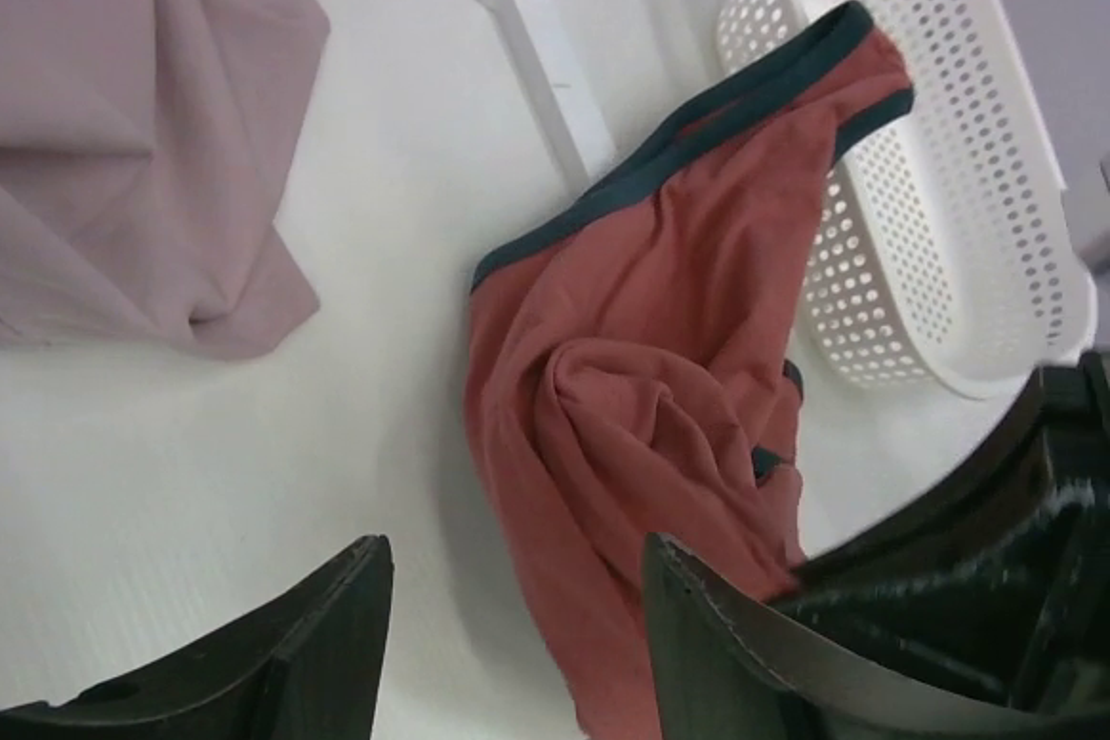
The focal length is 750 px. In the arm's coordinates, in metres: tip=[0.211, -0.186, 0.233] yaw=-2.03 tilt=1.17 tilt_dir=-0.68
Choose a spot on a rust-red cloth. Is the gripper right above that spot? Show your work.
Rust-red cloth: pixel (634, 388)
Where the gripper would land: (299, 603)
Error right in the image ≈ 0.122 m
Error up in the image ≈ 0.092 m
Image right, in the arm's axes = (cos(yaw), sin(yaw)) = (cos(-2.03), sin(-2.03)) = (-0.443, -0.896)
Image up, in the arm's axes = (-sin(yaw), cos(yaw)) = (0.896, -0.443)
Move = error right · image right + error up · image up = 0.122 · (-0.443, -0.896) + 0.092 · (0.896, -0.443) = (0.028, -0.150) m
New position = tip + move = (0.211, -0.186) + (0.028, -0.150) = (0.239, -0.336) m
Distance to move = √(0.028² + (-0.150)²) = 0.153 m
Lined up (within 0.02 m)? 0.153 ≥ 0.02, so no
